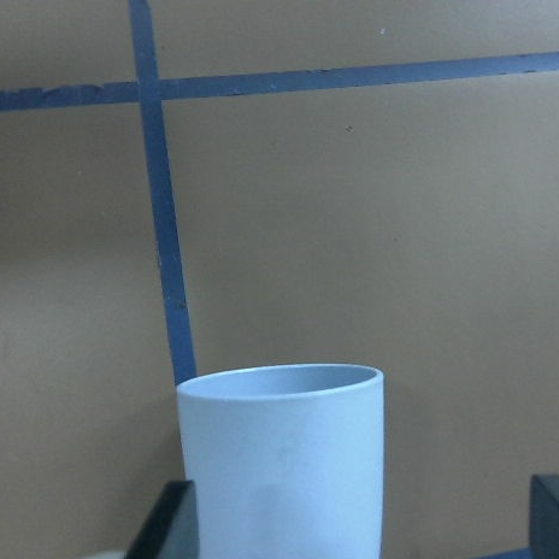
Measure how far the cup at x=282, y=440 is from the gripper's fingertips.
3.1 cm.
